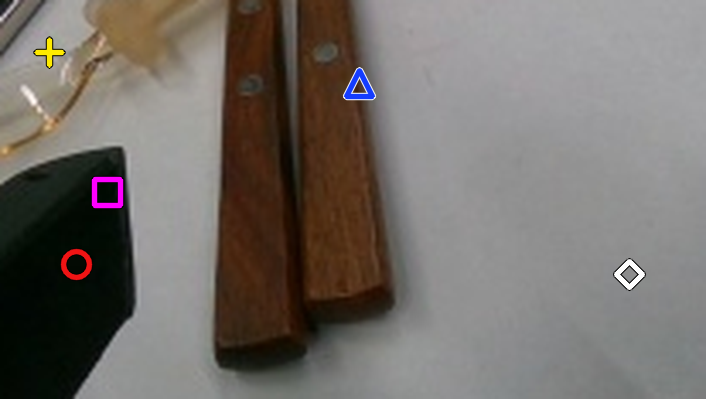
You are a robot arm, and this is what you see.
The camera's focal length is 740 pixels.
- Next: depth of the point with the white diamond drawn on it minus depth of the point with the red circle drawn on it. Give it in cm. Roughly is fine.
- Looks like 6 cm.
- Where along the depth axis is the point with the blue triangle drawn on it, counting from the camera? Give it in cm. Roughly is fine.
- Close to 16 cm.
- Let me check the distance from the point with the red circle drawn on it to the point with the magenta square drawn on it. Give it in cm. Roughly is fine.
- Around 1 cm, point to point.
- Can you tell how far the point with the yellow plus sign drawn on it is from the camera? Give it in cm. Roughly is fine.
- It's 19 cm away.
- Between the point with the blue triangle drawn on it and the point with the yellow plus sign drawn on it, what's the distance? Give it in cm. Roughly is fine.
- It comes to 9 cm.
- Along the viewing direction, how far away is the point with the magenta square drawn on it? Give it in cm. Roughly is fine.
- 8 cm, roughly.
